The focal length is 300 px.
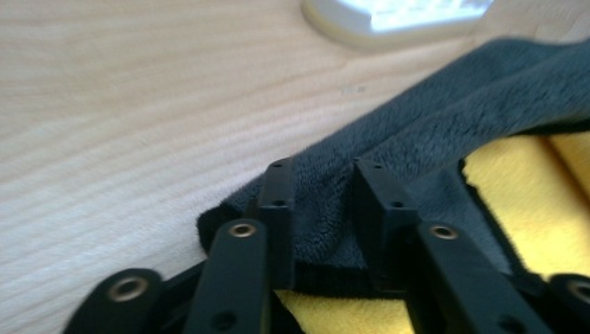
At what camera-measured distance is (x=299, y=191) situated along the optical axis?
0.363 feet

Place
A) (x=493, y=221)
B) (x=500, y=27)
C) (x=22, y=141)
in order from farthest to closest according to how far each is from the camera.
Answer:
(x=500, y=27), (x=493, y=221), (x=22, y=141)

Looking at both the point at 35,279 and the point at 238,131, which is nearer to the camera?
the point at 35,279

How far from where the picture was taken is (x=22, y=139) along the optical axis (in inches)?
4.39

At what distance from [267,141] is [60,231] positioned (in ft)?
0.272

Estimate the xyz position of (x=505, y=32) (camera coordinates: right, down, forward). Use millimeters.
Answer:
(187, -120, 266)

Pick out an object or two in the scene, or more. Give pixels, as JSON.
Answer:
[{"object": "grey cloth", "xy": [430, 118]}]

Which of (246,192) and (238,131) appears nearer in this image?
(246,192)

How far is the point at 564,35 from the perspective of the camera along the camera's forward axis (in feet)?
0.968

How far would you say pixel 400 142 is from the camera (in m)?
0.126

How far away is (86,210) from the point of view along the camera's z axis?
10.4 cm

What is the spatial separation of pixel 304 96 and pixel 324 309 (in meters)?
0.106

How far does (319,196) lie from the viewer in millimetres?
110

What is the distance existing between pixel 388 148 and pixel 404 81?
0.280 feet

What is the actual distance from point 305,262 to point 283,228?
0.029m

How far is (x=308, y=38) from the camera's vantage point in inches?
7.47

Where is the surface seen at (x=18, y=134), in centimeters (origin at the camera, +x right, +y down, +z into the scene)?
(-10.3, -1.2, 11.2)

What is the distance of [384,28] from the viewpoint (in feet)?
0.621
